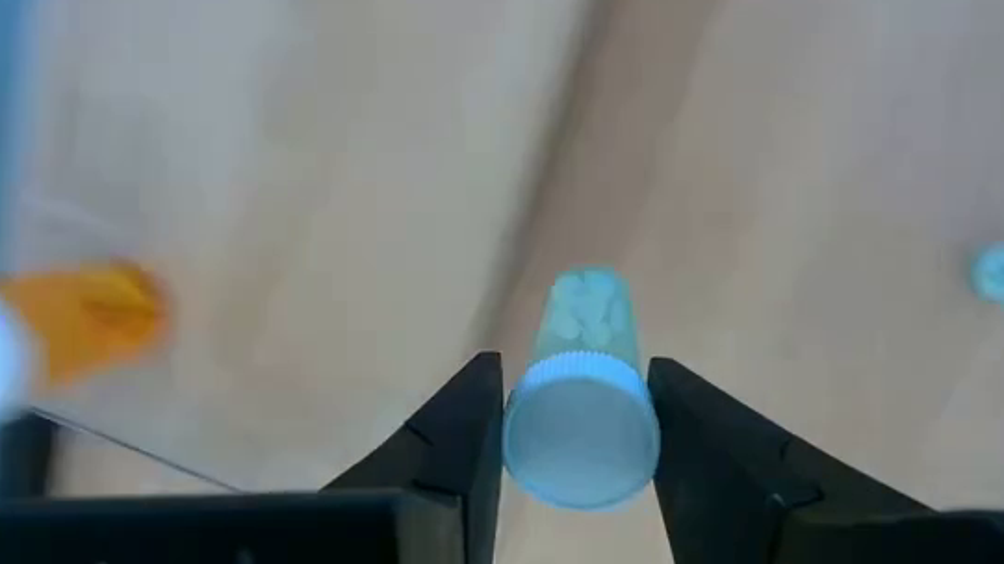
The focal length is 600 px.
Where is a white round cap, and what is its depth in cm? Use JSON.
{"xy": [581, 418], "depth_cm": 9.4}
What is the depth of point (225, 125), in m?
0.220
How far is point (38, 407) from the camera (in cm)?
26.2
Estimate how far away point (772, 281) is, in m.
0.242
